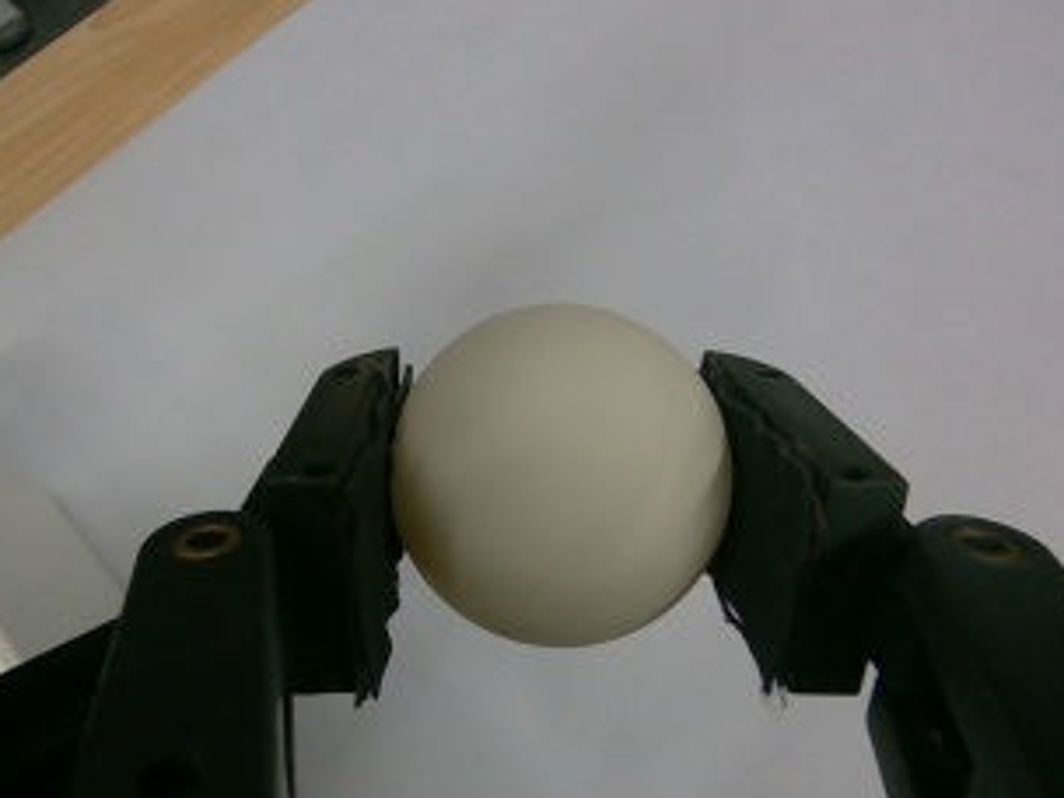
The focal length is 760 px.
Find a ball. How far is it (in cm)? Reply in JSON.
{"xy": [558, 453], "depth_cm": 8.3}
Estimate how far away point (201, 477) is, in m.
0.261
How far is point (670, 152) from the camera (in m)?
0.296
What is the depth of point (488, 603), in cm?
8.6
